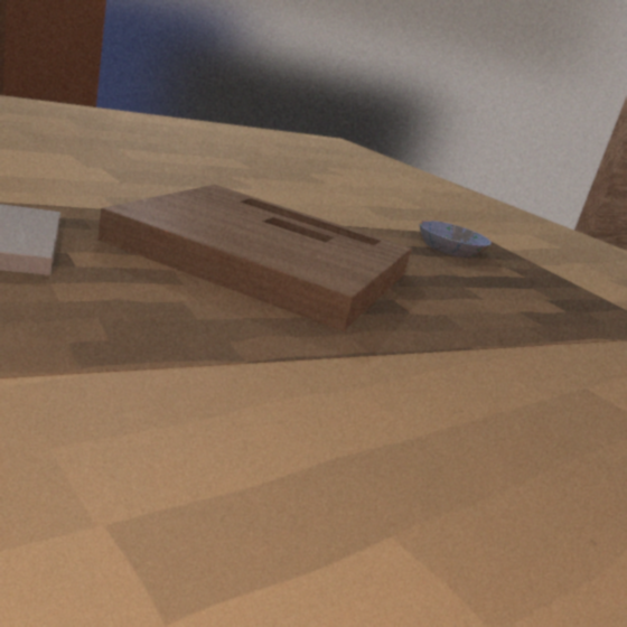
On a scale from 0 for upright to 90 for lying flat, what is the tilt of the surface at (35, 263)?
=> 0°.
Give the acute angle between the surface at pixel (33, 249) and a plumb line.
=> 90°.
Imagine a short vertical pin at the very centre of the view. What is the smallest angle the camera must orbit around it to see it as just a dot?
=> 68°.
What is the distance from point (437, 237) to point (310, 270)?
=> 20.9 cm.
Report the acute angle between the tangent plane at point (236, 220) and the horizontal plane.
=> 0°.
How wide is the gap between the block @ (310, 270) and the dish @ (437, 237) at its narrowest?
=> 8.8 cm.
